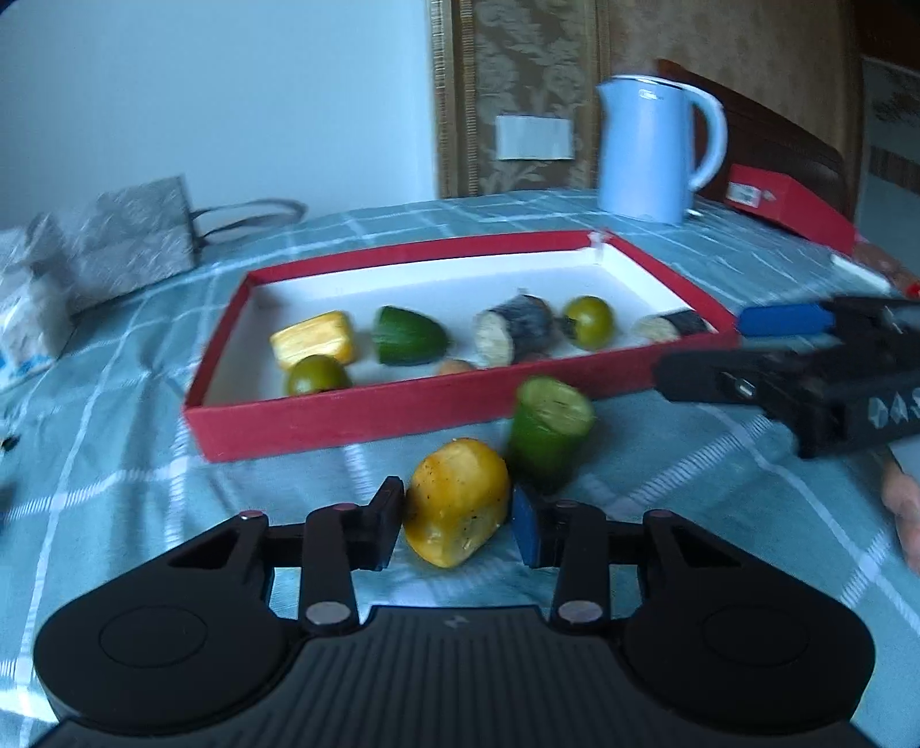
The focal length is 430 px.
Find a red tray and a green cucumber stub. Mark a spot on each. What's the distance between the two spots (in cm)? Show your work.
Red tray: at (368, 412), depth ≈ 18.4 cm
Green cucumber stub: at (549, 429), depth ≈ 15.3 cm
Difference across the image ≈ 7.2 cm
Depth difference = 18.4 − 15.3 = 3.1 cm
Straight-line distance = √(difference across the image² + depth difference²) = √(7.2² + 3.1²) = 7.8 cm
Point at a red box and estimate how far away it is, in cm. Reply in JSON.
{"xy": [788, 202], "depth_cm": 56.5}
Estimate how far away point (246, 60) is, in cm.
51.2
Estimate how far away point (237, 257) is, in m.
0.454
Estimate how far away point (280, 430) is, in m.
0.180
